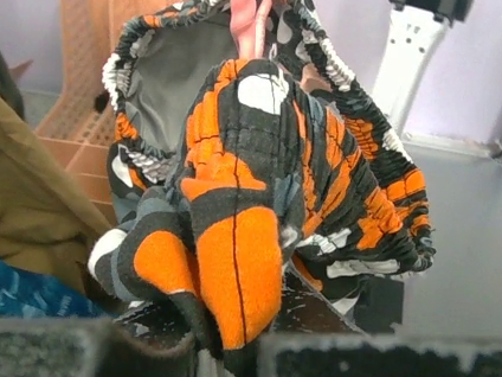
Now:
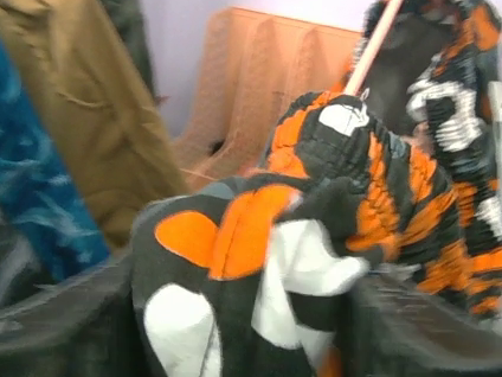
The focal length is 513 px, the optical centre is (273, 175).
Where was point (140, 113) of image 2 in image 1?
[1, 124]
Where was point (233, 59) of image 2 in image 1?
[97, 3]
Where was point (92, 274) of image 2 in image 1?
on the gripper
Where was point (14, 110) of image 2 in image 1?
out of view
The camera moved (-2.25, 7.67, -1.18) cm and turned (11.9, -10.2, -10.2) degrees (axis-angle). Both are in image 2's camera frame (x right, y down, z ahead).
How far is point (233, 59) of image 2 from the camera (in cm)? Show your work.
Match in image 1: (97, 3)
Lens distortion: small
Without the rotation = (97, 3) rotated by (-11.9, 10.2, 10.2) degrees = (221, 101)
Disparity in y = 101 - 59 = 42 px
Pixels from centre = 101 - 175 = -74 px
Depth = (focal length × move down - pixels from centre × move ahead) / disparity = (513 × 7.67 - (-74) × (-1.18)) / 42 = (3934.71 - 87.32) / 42 = 3847.39 / 42 = 91.6 cm
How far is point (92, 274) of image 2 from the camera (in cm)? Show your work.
Match in image 1: it moves with the camera, so can't triangulate
Depth ≈ 11.3 cm
